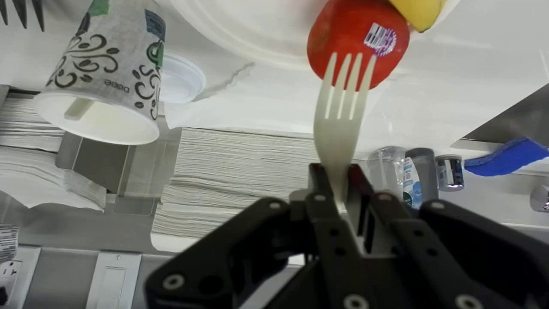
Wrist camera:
[INFO] which farther the surface at (x=25, y=242) vs the surface at (x=37, y=106): the surface at (x=25, y=242)
[INFO] farther from viewpoint the surface at (x=299, y=207) vs the surface at (x=234, y=27): the surface at (x=234, y=27)
[INFO] pale plastic fork position in the image: (x=341, y=124)
